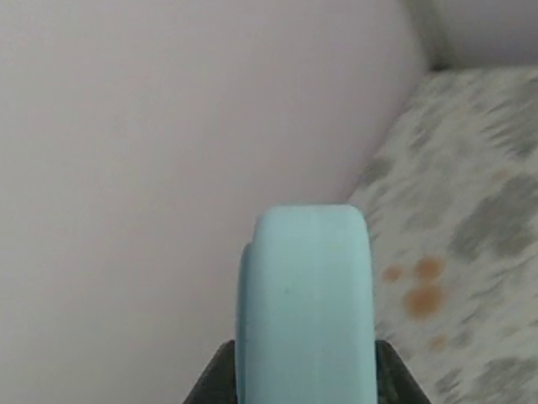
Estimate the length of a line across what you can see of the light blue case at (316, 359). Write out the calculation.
True size ≈ 1.4 cm
Edges: (237, 362), (375, 357)
Size in pixels = √((375 - 237)² + (362 - 357)²) = 138 px
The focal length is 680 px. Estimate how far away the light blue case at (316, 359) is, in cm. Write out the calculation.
Distance from the camera = focal length × true size / size in pixels = 680 × 1.4 / 138 = 6.9 cm
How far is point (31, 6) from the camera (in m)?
0.533
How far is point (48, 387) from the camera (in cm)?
54.7
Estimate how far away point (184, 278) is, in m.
0.651
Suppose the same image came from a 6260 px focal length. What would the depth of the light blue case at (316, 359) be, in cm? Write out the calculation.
Distance from the camera = focal length × true size / size in pixels = 6260 × 1.4 / 138 = 63.5 cm
